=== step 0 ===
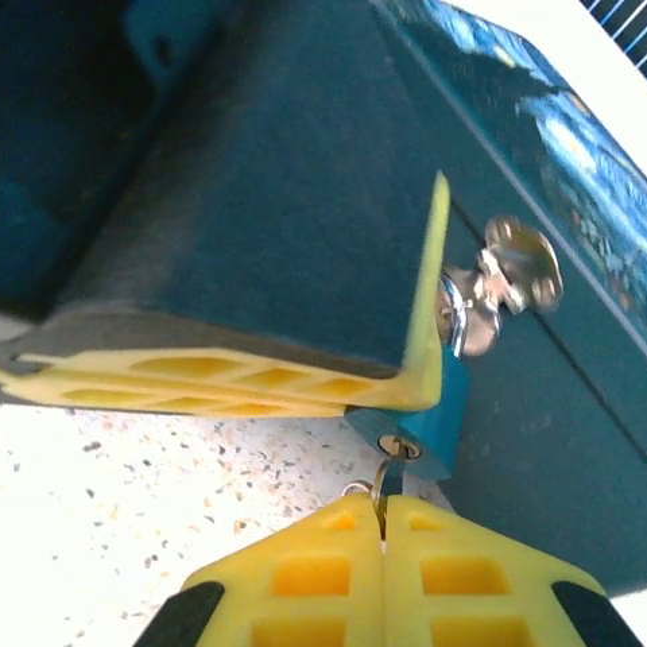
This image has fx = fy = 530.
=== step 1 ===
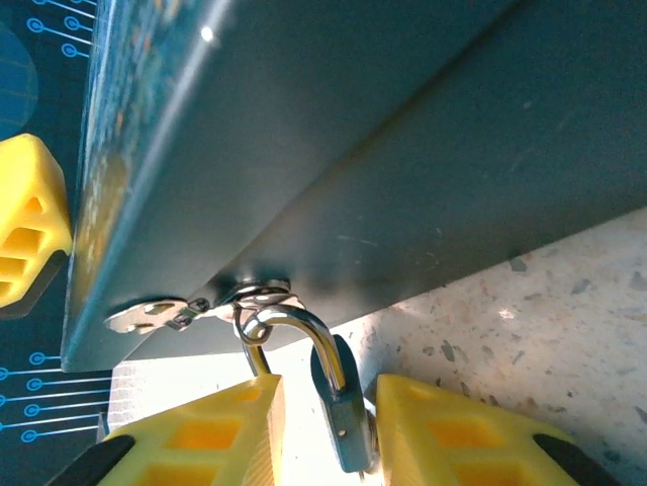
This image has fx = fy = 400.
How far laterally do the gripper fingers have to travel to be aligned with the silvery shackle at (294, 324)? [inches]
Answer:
0.3 inches left.
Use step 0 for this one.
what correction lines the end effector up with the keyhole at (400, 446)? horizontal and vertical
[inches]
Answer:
0.1 inches right, then 0.3 inches up.
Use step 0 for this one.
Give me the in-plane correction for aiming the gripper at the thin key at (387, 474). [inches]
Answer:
0.0 inches right, then 0.2 inches up.
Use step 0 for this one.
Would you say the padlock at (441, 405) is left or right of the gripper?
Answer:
Right.
